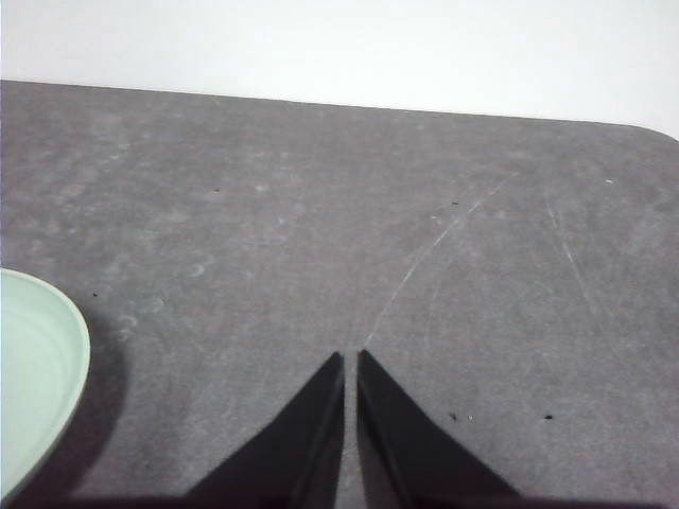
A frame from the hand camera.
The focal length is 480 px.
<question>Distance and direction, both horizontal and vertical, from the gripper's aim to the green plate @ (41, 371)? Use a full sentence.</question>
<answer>The planar move that aligns the end effector with the green plate @ (41, 371) is 0.165 m to the left and 0.080 m down.</answer>
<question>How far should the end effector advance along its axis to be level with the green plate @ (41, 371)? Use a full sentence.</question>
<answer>Depth-wise, along the approach, the green plate @ (41, 371) lies in front of the fingers by 0.113 m.</answer>
